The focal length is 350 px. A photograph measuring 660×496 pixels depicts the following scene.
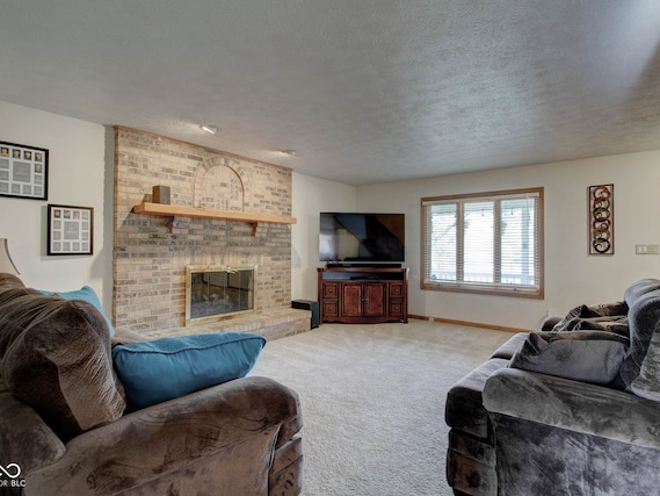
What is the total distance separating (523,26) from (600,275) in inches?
150

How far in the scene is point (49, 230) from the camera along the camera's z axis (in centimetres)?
326

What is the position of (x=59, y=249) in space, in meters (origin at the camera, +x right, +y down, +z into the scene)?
(-2.47, 0.01, 3.31)

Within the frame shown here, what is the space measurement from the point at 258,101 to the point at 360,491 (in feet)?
9.09

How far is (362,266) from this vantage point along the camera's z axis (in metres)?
6.01

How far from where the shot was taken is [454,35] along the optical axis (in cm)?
192

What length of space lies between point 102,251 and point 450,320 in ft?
15.6

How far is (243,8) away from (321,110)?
135 centimetres

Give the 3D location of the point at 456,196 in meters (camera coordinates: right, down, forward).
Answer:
(2.01, -0.81, 5.49)

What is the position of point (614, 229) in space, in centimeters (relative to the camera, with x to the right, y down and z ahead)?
(354, -23, 424)

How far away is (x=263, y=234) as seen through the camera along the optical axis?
16.5 feet

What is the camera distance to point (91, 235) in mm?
3512

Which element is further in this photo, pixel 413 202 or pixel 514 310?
pixel 413 202

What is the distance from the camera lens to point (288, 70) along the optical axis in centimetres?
237

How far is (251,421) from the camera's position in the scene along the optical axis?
114 centimetres

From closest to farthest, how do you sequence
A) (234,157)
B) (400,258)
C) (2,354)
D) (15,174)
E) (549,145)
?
(2,354) → (15,174) → (549,145) → (234,157) → (400,258)

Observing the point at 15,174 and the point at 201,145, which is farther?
the point at 201,145

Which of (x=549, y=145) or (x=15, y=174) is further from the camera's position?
(x=549, y=145)

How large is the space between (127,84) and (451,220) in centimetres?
462

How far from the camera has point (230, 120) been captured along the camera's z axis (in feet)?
10.9

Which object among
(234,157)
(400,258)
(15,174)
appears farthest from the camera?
(400,258)

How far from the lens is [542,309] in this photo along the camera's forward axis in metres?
4.74

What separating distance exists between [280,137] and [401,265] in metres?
3.26
